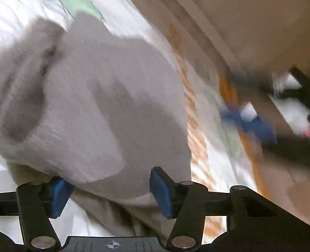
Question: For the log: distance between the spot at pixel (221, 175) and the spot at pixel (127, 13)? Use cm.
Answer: 55.5 centimeters

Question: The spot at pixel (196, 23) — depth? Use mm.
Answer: 1259 millimeters

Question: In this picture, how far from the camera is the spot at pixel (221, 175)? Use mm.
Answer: 541 millimeters

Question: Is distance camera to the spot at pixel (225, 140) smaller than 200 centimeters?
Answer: yes

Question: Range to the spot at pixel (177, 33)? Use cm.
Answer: 120.7 centimeters

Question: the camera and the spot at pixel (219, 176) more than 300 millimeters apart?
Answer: yes

